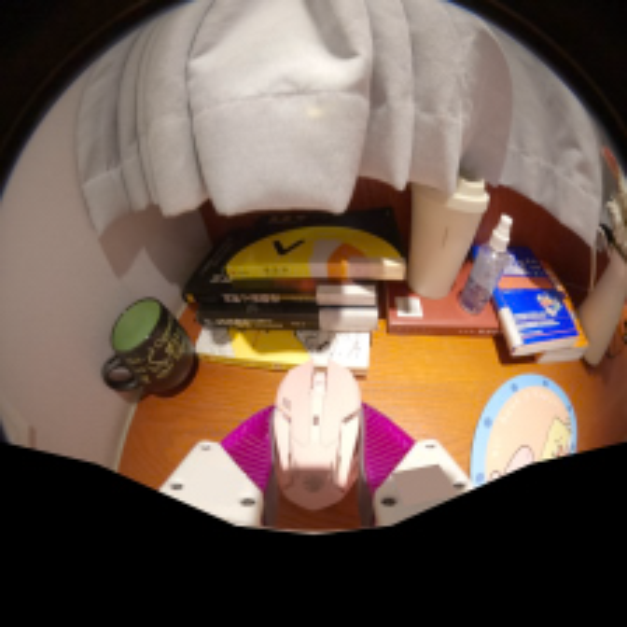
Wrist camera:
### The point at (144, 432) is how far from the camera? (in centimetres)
22.4 centimetres

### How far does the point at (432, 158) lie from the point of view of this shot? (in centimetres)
13.6 centimetres

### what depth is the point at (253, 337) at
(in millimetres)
283 millimetres

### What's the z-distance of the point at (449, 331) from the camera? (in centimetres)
27.5 centimetres

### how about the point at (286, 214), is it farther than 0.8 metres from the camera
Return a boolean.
false

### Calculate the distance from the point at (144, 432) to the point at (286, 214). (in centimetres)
37.8 centimetres

